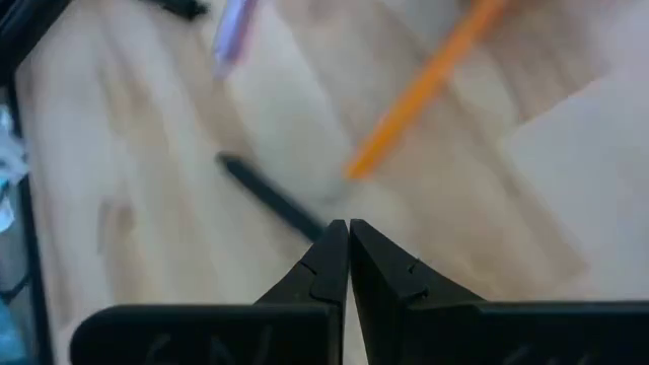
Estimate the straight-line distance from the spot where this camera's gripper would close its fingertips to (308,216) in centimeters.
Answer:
4.0

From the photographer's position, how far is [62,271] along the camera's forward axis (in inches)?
8.99

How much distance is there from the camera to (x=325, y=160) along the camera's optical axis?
0.480 ft

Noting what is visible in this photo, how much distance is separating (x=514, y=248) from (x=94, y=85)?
0.281m

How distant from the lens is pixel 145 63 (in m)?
0.216

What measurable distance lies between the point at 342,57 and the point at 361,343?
12.4 cm

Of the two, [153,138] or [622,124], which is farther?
[153,138]

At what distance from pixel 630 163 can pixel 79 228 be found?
0.294 meters

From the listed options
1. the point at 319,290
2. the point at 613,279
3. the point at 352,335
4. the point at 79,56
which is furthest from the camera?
the point at 79,56

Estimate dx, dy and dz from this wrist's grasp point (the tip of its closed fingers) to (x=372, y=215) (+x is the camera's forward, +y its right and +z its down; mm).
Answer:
(25, 10, -5)

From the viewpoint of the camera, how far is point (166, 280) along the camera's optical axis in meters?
0.185

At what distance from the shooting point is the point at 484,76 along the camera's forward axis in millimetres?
123

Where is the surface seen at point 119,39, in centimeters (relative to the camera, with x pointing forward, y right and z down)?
(23.4, -14.6, -10.3)

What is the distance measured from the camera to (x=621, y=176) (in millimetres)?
101

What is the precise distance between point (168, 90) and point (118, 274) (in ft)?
0.389

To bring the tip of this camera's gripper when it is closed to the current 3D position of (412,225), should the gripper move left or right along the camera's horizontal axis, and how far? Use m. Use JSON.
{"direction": "right", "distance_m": 0.024}

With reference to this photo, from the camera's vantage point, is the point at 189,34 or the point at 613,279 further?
the point at 189,34

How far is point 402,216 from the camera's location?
128 millimetres

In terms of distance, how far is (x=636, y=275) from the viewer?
0.097 meters

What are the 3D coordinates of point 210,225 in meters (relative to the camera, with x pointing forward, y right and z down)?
(0.174, -0.059, 0.022)

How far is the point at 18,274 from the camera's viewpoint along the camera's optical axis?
0.825 ft

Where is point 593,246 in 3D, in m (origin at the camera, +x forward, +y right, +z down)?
(0.102, 0.085, 0.020)

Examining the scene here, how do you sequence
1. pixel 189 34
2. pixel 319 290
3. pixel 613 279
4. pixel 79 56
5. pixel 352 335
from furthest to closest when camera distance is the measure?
pixel 79 56 → pixel 189 34 → pixel 352 335 → pixel 613 279 → pixel 319 290

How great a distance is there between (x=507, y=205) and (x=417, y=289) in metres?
0.069

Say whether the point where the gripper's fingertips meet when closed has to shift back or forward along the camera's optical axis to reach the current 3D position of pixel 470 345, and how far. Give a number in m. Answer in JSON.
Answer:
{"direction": "back", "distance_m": 0.069}

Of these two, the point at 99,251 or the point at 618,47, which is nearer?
the point at 618,47

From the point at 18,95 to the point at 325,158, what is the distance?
12.35 inches
